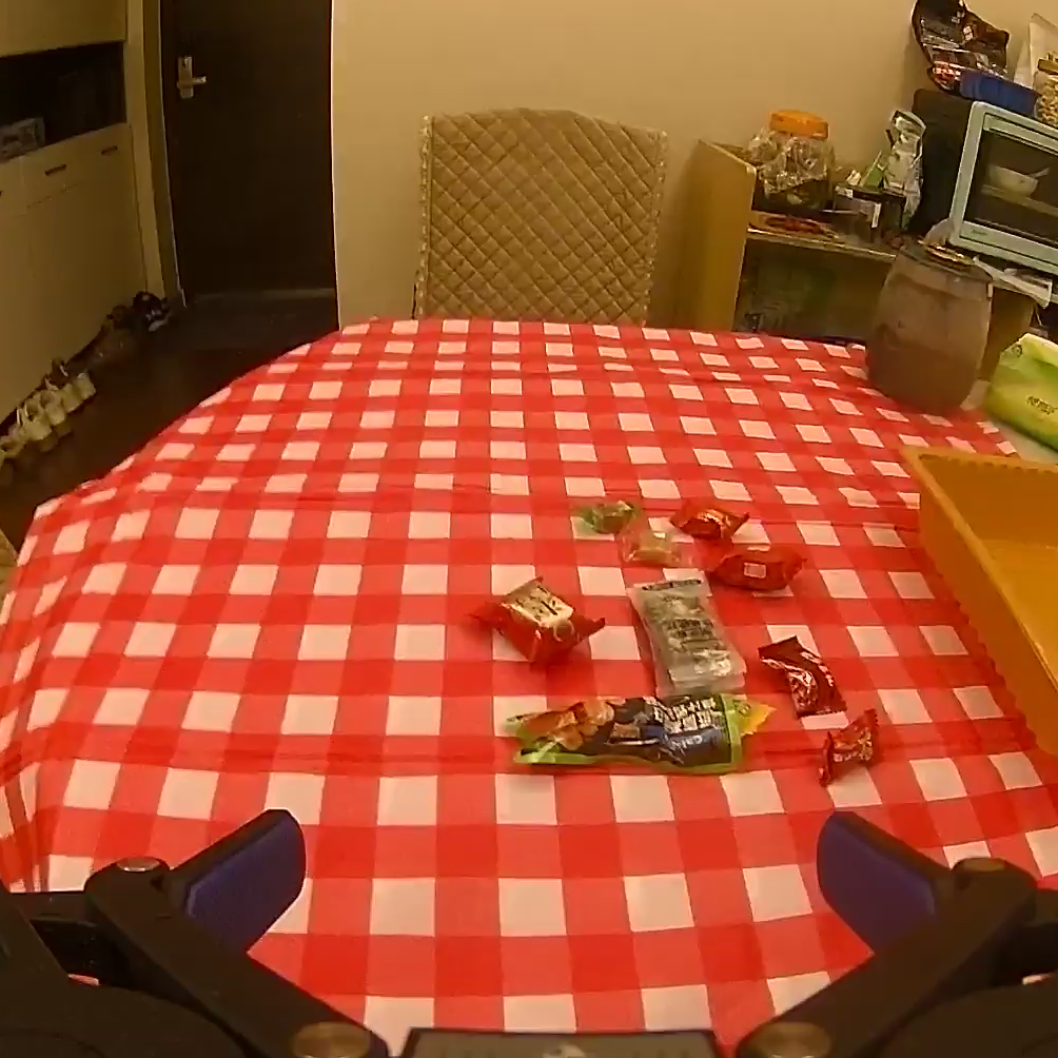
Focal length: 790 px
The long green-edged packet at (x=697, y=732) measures 0.03 m across.
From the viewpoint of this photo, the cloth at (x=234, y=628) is 0.44 m away.
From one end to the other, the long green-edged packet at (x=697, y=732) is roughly 0.12 m.
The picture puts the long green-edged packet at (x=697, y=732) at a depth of 0.38 m.
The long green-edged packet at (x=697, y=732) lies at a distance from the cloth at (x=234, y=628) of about 0.27 m.
